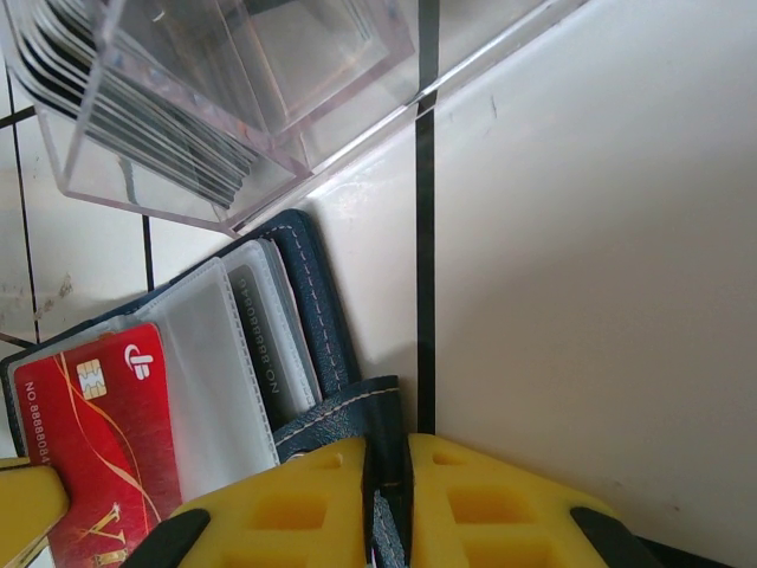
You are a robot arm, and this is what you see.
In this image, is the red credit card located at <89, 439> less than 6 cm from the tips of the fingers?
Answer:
No
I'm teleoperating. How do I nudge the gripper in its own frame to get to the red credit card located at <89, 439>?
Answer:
Left: 8.5 cm, down: 2.6 cm and forward: 3.2 cm
